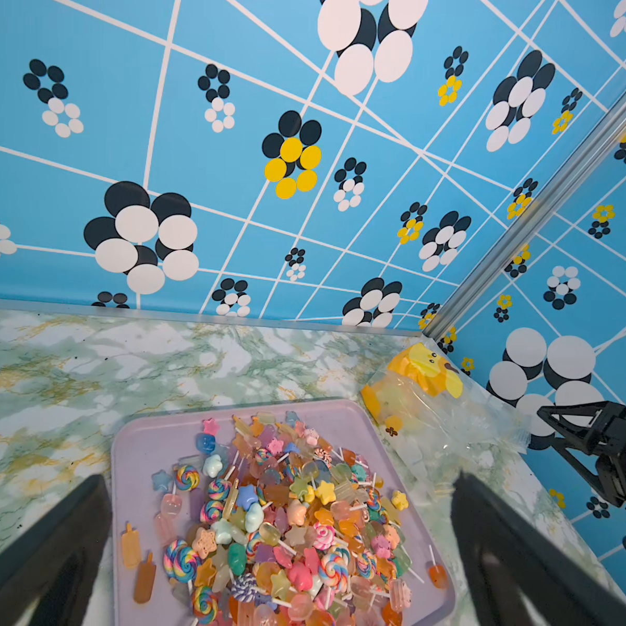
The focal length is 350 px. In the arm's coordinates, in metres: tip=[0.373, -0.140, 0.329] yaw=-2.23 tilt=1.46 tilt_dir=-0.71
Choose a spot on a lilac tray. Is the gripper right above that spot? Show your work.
Lilac tray: pixel (154, 442)
Going straight down, the gripper lands: below the image
Offset right in the image ≈ -0.018 m
Offset up in the image ≈ 0.204 m
Image right, in the arm's axes = (cos(yaw), sin(yaw)) = (cos(-2.23), sin(-2.23)) = (-0.612, -0.790)
Image up, in the arm's axes = (-sin(yaw), cos(yaw)) = (0.790, -0.612)
Move = offset right × image right + offset up × image up = -0.018 × (-0.612, -0.790) + 0.204 × (0.790, -0.612) = (0.172, -0.111) m
Target = tip + move = (0.373, -0.140) + (0.172, -0.111) = (0.545, -0.251) m
Distance to move = √(0.172² + (-0.111)²) = 0.205 m
Lined up (within 0.02 m)? 0.205 ≥ 0.02, so no
